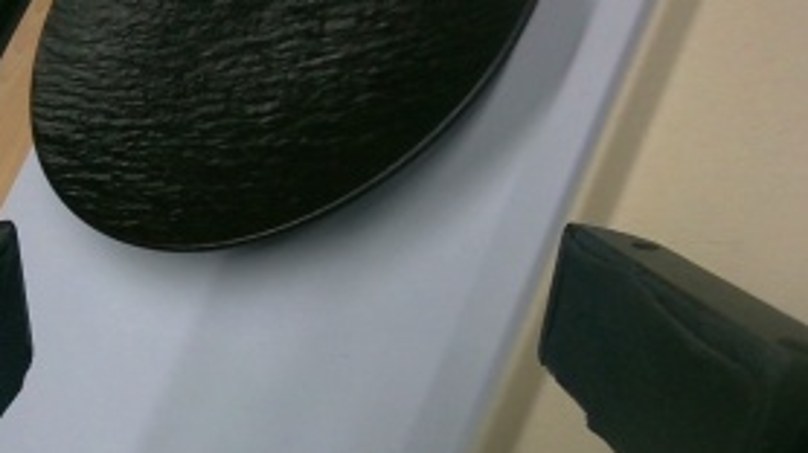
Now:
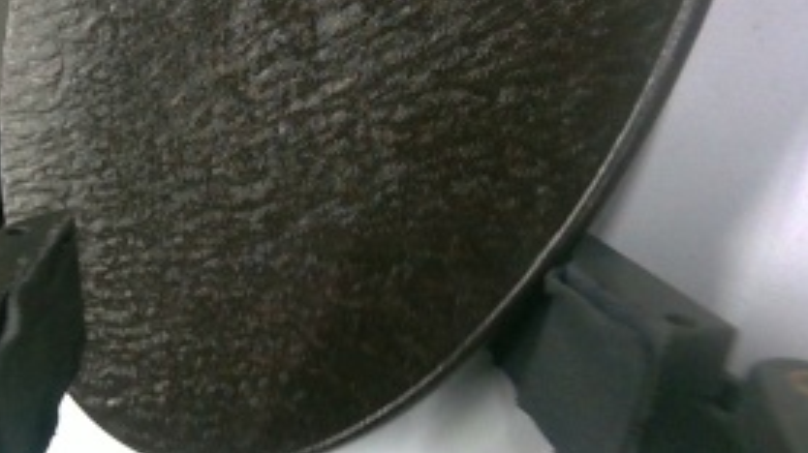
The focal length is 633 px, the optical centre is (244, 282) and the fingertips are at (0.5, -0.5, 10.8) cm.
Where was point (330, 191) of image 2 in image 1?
[321, 107]
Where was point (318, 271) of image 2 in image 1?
[308, 146]
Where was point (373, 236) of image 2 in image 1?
[349, 125]
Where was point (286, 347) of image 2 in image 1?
[283, 180]
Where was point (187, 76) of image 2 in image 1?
[220, 40]
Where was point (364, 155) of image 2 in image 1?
[347, 90]
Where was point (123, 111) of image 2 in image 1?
[157, 54]
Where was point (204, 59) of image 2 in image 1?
[237, 31]
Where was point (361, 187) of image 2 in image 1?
[343, 104]
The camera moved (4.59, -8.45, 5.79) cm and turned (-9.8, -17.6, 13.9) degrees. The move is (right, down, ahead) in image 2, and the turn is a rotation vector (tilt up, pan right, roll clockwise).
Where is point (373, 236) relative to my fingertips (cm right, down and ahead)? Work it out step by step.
Same point in image 1: (349, 125)
Lens distortion: small
Corrected for the turn = (349, 125) rotated by (9.8, 17.6, -13.9) degrees = (515, -70)
Disparity in y = -70 - 236 = -306 px
Pixels from centre = -70 - 282 = -352 px
Depth = (focal length · move down - pixels from centre · move ahead) / disparity = (633 · (-8.45) - (-352) · 5.79) / (-306) = (-5348.85 - (-2038.08)) / (-306) = -3310.77 / (-306) = 10.8 cm
Right of the camera = (x - centre x) · depth / focal length = (373 - 244) · 10.8 / 633 = 2.2 cm
Down from the camera = (y - centre y) · depth / focal length = (236 - 282) · 10.8 / 633 = -0.8 cm
Offset = (right, down, depth) - fingertips = (2.2, -0.8, 10.8) - (0.5, -0.5, 10.8) = (1.7, -0.3, 0.0) cm
Between the fingers? yes
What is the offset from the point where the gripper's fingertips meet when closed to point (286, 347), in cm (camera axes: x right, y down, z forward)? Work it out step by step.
Same point in image 1: (283, 180)
Lens distortion: small
Corrected for the turn = (283, 180) rotated by (9.8, 17.6, -13.9) degrees = (450, 22)
Disparity in y = 22 - 347 = -325 px
Pixels from centre = 22 - 282 = -260 px
Depth = (focal length · move down - pixels from centre · move ahead) / disparity = (633 · (-8.45) - (-260) · 5.79) / (-325) = (-5348.85 - (-1505.4)) / (-325) = -3843.45 / (-325) = 11.8 cm
Right of the camera = (x - centre x) · depth / focal length = (286 - 244) · 11.8 / 633 = 0.8 cm
Down from the camera = (y - centre y) · depth / focal length = (347 - 282) · 11.8 / 633 = 1.2 cm
Offset = (right, down, depth) - fingertips = (0.8, 1.2, 11.8) - (0.5, -0.5, 10.8) = (0.3, 1.7, 1.0) cm
Between the fingers? no
